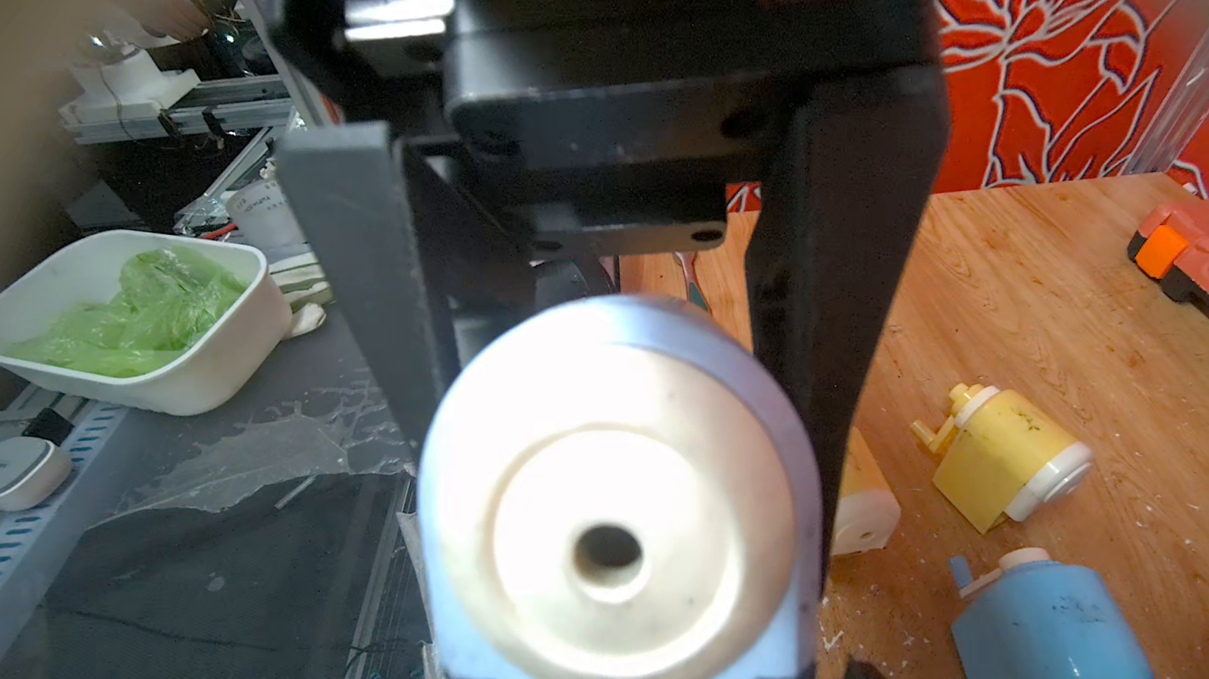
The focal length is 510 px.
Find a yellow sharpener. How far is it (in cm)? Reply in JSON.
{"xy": [1014, 461], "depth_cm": 32.0}
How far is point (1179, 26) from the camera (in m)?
0.600
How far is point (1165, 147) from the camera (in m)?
0.687
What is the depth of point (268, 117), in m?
0.849
